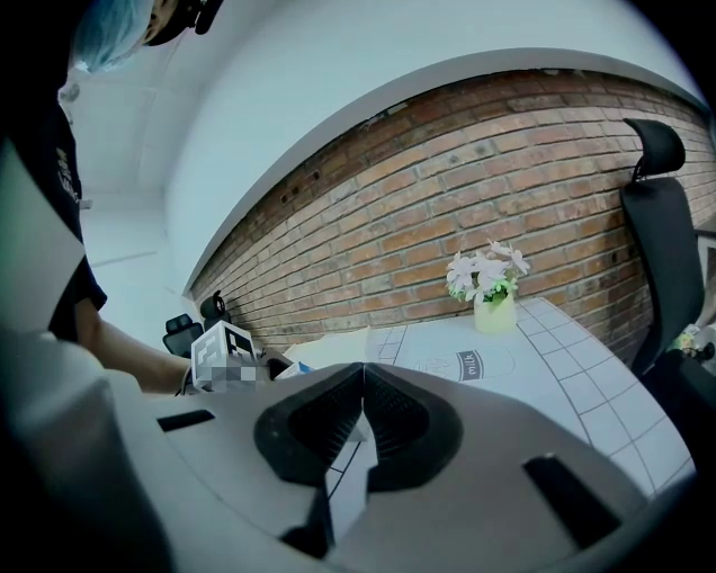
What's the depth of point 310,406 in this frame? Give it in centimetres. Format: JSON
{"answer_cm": 6.4}
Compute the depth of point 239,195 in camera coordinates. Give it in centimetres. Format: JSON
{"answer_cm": 60.7}
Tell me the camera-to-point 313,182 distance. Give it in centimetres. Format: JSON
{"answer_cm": 59.1}
